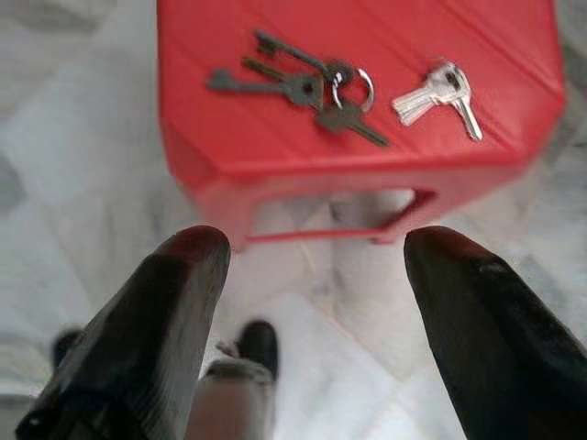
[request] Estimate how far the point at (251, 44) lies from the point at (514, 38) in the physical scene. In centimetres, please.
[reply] about 18.1 cm
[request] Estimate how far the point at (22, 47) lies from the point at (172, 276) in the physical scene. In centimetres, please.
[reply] about 91.9 cm
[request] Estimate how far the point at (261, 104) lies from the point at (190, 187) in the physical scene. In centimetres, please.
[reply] about 7.1 cm
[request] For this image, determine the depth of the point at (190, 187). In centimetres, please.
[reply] about 24.1 cm
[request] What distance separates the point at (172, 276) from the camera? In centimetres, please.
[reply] about 6.9 cm
